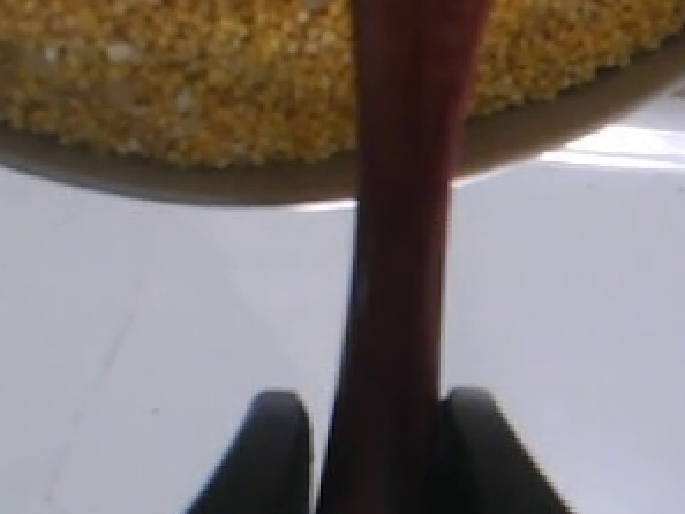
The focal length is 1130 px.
Query: In this image, which is closer: the point at <294, 300> or the wooden spoon located at <411, 31>? Tell me briefly.
Result: The wooden spoon located at <411, 31>, it seems.
Query: Distance from camera: which is greater, the point at <155, 473> or the point at <679, 21>? Tell me briefly.
Result: The point at <155, 473> is farther.
Query: How far away does the point at <416, 404> sit from the point where this was shot? Tell me briefly.
Result: Around 4.1 in.
Query: How much distance separates the camera from the point at <238, 475>? Tell me briefly.
Result: 3.9 in.
Query: What depth would a depth sensor at the camera report for the point at <217, 356>? Tell me briefly.
Result: The camera is 8.9 in from the point at <217, 356>.
Query: Checking: how far is the wooden spoon located at <411, 31> from the point at <238, 475>? Tell me briefly.
Result: Best guess: 1.6 in.
Query: If you measured straight from the point at <679, 21> to the point at <416, 404> with a ruler, what would you get? Tell me briefly.
Result: roughly 2.4 in
Query: Compute the norm of the vector from the point at <217, 356> to the point at <418, 137>. Tell me briefly.
Result: The distance is about 5.4 in.
